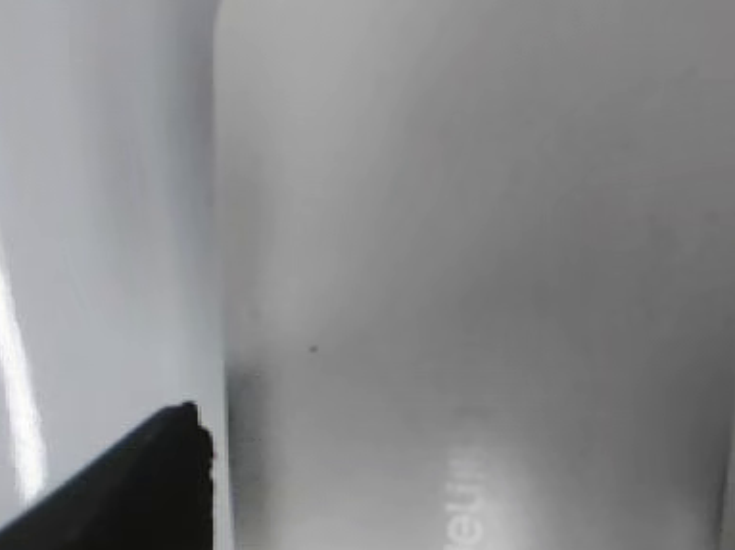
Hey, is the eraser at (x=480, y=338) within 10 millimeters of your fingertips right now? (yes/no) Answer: No.
